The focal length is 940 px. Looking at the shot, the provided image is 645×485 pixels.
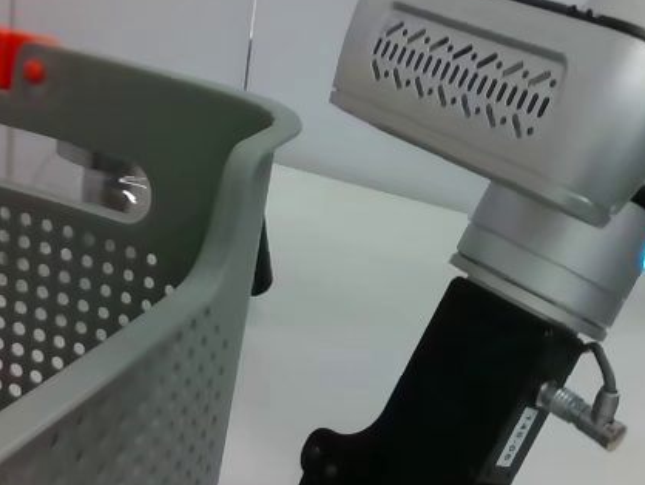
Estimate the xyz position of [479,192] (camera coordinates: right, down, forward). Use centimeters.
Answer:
(14.8, -4.8, 88.5)

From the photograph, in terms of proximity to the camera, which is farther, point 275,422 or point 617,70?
point 275,422

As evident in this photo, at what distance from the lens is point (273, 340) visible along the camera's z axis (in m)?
0.576

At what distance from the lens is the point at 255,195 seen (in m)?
0.291

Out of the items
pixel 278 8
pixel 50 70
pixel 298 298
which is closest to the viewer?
pixel 50 70

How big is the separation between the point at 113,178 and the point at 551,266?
0.342 metres

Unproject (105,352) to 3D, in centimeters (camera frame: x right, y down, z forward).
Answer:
(-5.1, 2.6, 22.6)

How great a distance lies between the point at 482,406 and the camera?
10.57 inches

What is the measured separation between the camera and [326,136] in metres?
0.923

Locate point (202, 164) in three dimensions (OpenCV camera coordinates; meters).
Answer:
(-0.045, -0.029, 0.358)

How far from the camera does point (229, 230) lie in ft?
0.901

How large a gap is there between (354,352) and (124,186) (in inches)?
6.68

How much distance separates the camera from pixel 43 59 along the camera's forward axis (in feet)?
1.233

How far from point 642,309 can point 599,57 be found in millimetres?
528

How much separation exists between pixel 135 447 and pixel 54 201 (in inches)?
6.30

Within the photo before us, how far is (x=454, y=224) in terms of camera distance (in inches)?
32.93

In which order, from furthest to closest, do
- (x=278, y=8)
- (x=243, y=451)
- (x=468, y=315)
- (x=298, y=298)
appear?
(x=278, y=8) > (x=298, y=298) > (x=243, y=451) > (x=468, y=315)

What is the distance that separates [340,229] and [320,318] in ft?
0.586

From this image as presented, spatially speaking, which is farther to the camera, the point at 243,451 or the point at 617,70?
the point at 243,451

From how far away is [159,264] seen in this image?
378 millimetres

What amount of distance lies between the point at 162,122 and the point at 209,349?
10.1 centimetres

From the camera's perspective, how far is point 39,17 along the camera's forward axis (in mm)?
603

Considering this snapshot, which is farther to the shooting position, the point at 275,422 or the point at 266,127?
the point at 275,422
